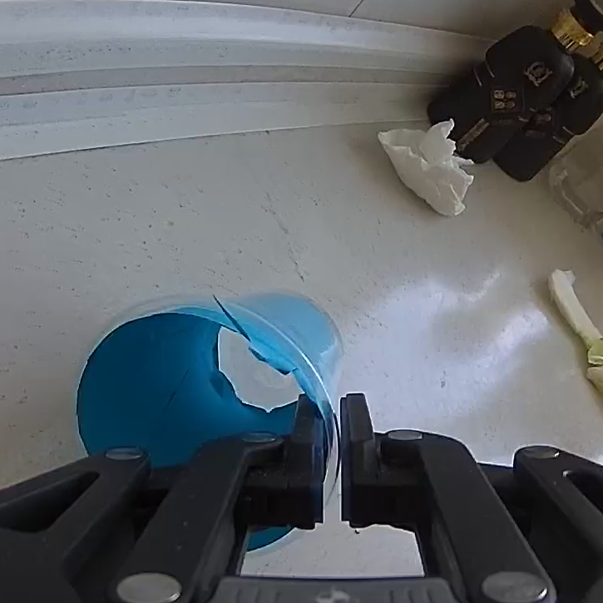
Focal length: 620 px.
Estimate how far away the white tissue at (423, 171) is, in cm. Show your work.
Physical span ≈ 3.9 cm
Opposite edges: (400, 180), (461, 158)
Span in the image = sqrt((461 - 400)^2 + (180 - 158)^2) = 65 px
Distance from the camera = focal length * physical span / span in the image = 620 * 3.9 / 65 = 37.2 cm
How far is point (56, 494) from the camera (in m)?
0.076
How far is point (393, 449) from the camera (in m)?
0.103
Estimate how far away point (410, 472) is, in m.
0.098
